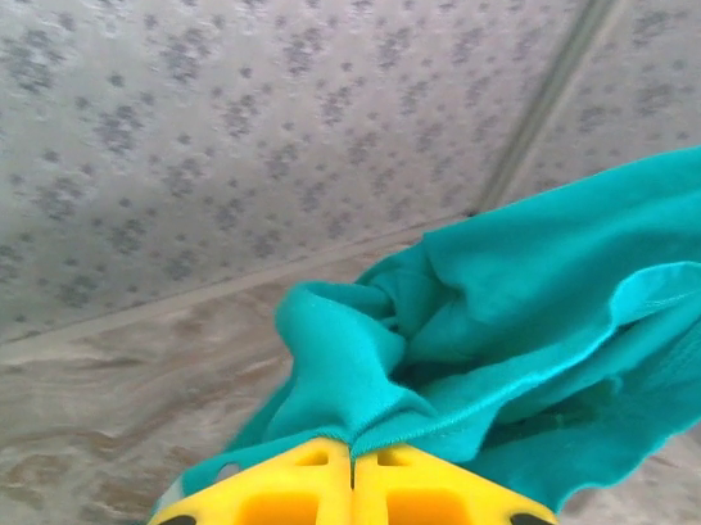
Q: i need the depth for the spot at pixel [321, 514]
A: 0.063 m
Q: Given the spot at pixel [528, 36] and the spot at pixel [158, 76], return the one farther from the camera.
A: the spot at pixel [528, 36]
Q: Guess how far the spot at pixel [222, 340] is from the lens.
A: 0.582 m
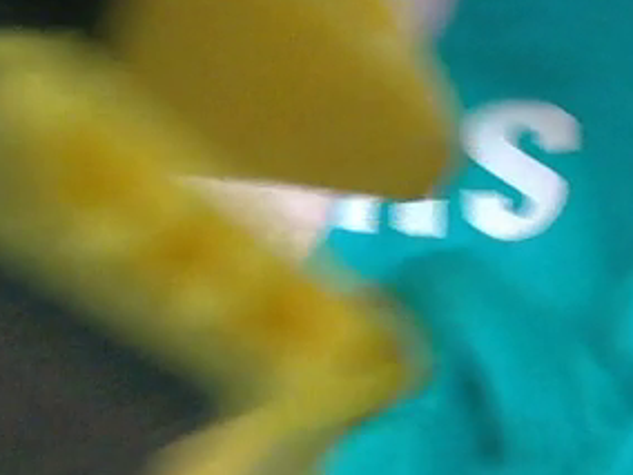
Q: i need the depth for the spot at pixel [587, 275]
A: 0.184 m
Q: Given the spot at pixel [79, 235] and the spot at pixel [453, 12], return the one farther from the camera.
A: the spot at pixel [453, 12]
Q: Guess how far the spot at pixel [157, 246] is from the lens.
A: 0.080 m
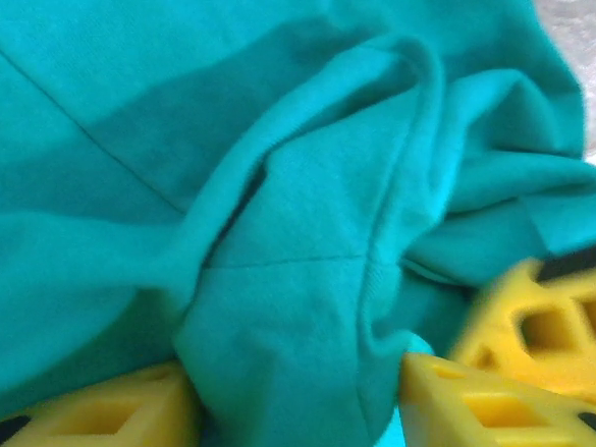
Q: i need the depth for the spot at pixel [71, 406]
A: 0.067 m
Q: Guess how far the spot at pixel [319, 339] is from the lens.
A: 0.077 m
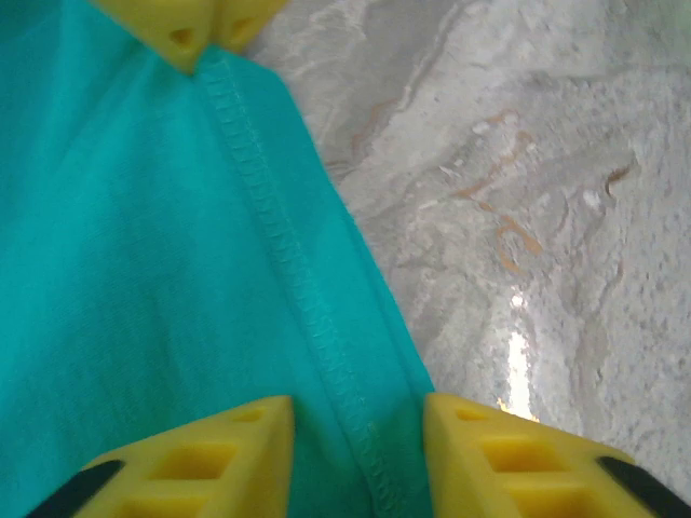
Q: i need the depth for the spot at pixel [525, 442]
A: 0.070 m
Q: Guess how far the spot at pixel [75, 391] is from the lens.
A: 0.102 m
